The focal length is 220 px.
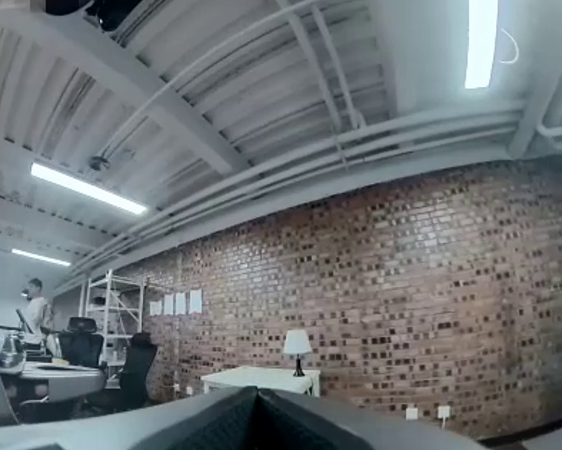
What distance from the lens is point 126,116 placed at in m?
1.59

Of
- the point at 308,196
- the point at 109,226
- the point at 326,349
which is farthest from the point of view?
the point at 109,226

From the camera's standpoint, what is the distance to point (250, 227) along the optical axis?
2364 millimetres

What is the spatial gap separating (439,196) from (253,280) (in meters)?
1.86

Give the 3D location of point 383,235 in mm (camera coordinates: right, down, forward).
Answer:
(860, 60, 1752)

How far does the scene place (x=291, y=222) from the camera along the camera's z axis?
85.64 inches

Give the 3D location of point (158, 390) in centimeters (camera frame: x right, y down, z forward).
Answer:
(-161.3, 211.9, 200.2)

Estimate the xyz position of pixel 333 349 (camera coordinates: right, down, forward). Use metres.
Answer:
(0.450, 0.977, 1.528)

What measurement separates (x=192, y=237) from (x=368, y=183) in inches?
84.95

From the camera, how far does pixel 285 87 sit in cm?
167.0

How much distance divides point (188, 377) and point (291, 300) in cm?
156.7

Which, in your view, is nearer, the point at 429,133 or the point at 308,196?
the point at 429,133

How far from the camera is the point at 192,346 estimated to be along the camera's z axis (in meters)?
2.06

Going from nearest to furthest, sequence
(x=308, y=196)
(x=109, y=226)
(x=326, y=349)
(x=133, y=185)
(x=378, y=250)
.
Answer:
(x=326, y=349) → (x=378, y=250) → (x=308, y=196) → (x=133, y=185) → (x=109, y=226)

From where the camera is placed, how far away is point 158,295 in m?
2.62

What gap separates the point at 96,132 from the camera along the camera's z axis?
1.62 meters

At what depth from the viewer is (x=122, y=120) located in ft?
5.31

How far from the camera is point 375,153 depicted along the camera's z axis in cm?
186.9

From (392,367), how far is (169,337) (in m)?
2.50

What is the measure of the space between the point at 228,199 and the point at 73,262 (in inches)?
187.89

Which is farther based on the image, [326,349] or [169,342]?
[169,342]

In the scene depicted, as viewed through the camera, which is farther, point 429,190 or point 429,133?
point 429,190

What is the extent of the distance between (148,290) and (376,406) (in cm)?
320.0
